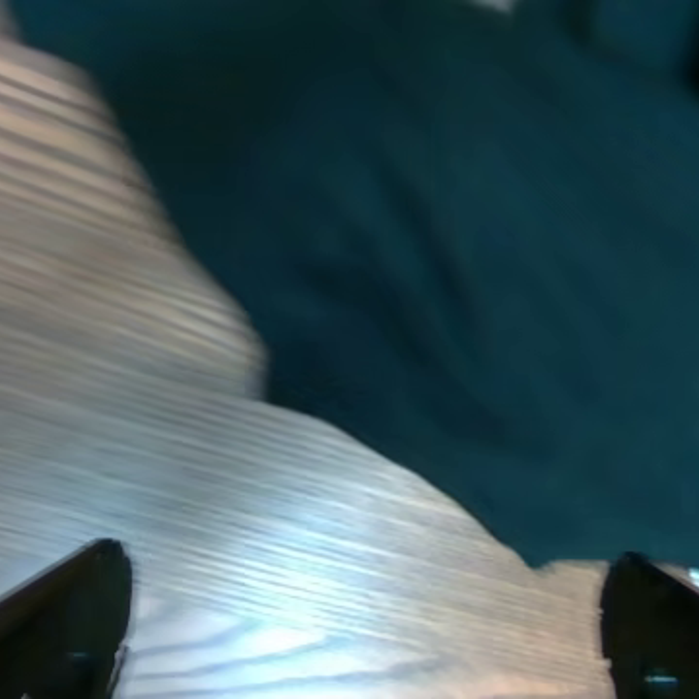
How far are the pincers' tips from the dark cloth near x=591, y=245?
The Euclidean distance from the gripper fingertips to the dark cloth near x=591, y=245 is 16.4 cm.
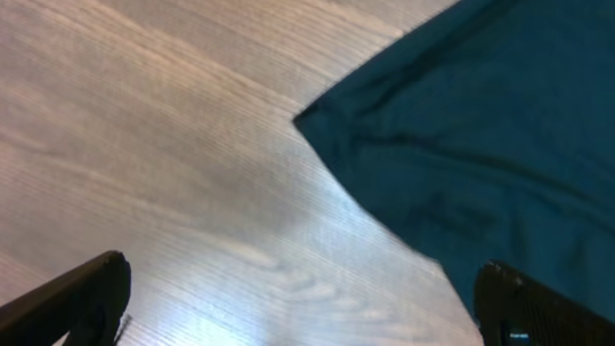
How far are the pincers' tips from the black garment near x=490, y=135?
The Euclidean distance from the gripper fingertips to the black garment near x=490, y=135 is 37.2 cm.
